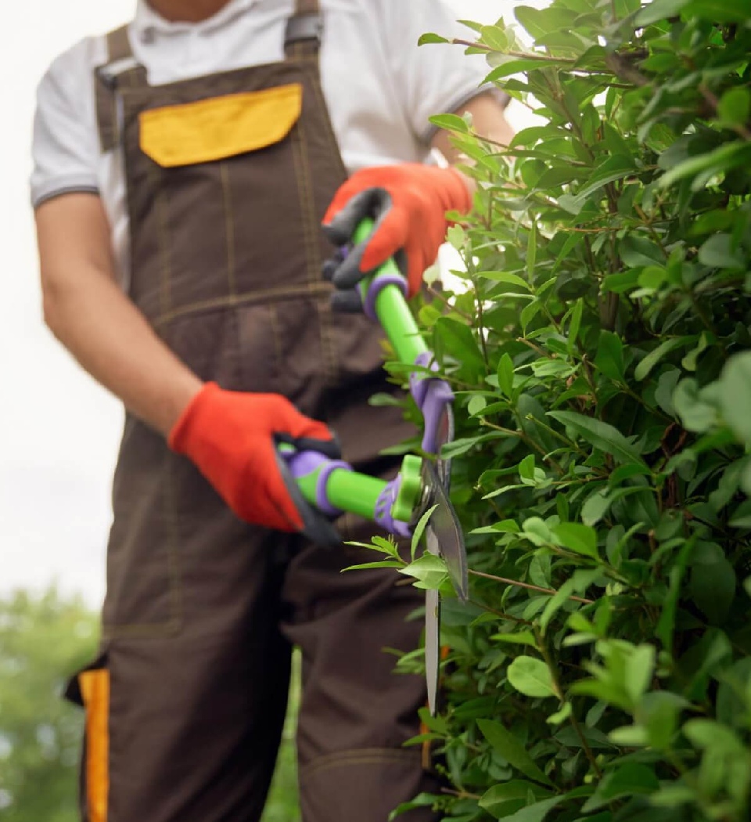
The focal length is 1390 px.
1. Tell me which of the short sleeve at (65,130) and the hedge shears at (413,471) sits nearer to the lens.
The hedge shears.
2. Kindly provide the distance between the hedge shears at (413,471) and the short sleeve at (65,130).
0.72 meters.
3. Depth estimate for the red gardening glove at (248,449), please.
1.43 meters.
4. Could a parallel gripper set to 0.2 meters close around the red gardening glove at (248,449)? Yes or no?
Yes.
